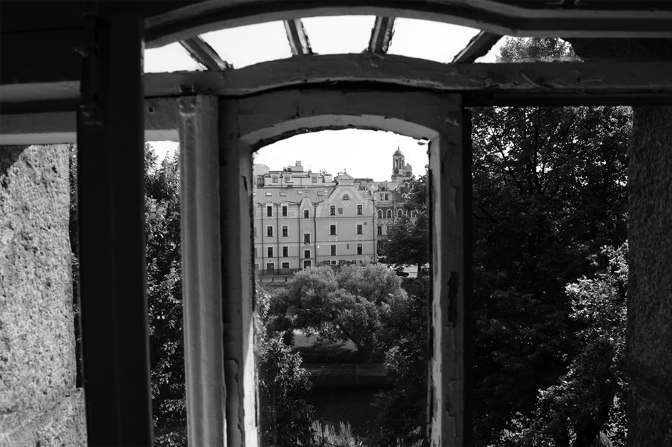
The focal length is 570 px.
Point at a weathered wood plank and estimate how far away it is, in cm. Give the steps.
Location: (204, 53)
Endpoints: (180, 40), (227, 69)
Size in pixels = sqrt((227 - 180)^2 + (69 - 40)^2) = 55 px
Physical size ≈ 18.6 cm
Depth = focal length * physical size / size in pixels = 570 * 18.6 / 55 = 192.8 cm
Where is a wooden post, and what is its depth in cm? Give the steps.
Location: (114, 235)
Endpoints: (111, 17), (117, 444)
Size in pixels = sqrt((117 - 111)^2 + (444 - 17)^2) = 427 px
Physical size ≈ 115.8 cm
Depth = focal length * physical size / size in pixels = 570 * 115.8 / 427 = 154.6 cm
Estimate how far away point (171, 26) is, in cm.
171.3
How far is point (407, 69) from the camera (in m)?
1.897
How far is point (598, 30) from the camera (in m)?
1.772
